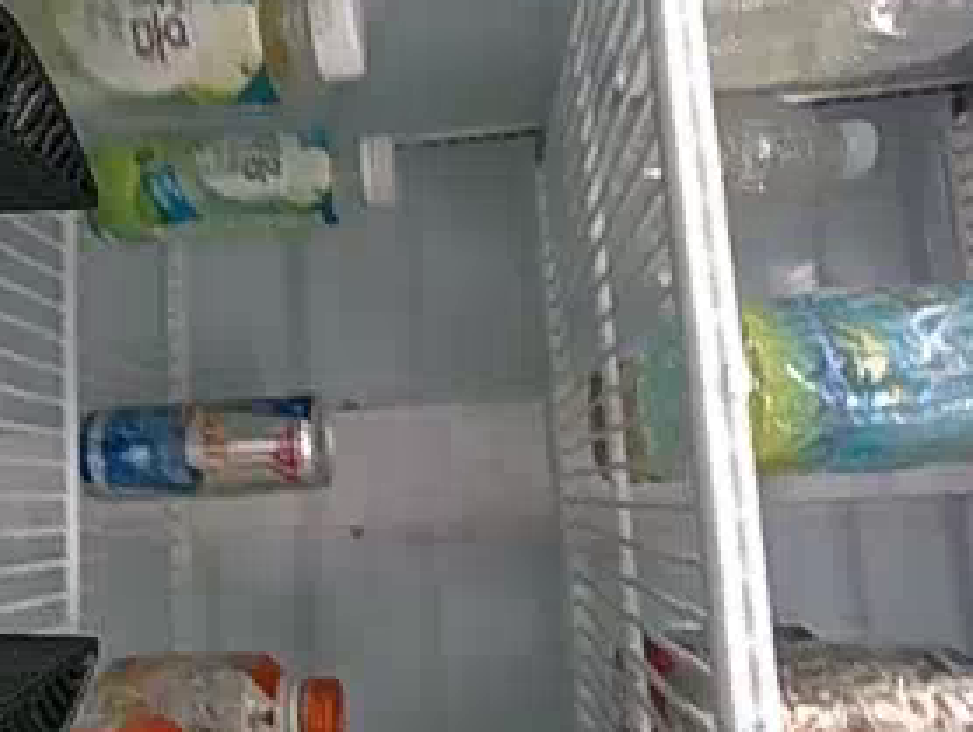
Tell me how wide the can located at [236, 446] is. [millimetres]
Probably around 47 mm.
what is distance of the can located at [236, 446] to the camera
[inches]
Roughly 15.6 in from the viewpoint.
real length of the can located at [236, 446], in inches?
5.3 in.
